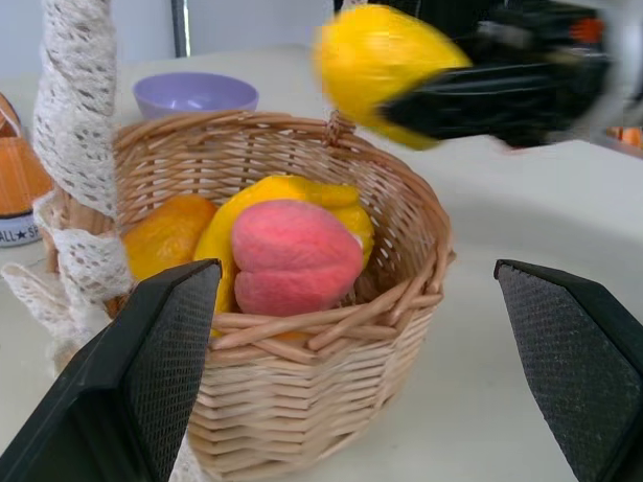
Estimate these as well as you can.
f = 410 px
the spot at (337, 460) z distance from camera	19.8 cm
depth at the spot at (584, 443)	6.8 cm
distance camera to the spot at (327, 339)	14.6 cm
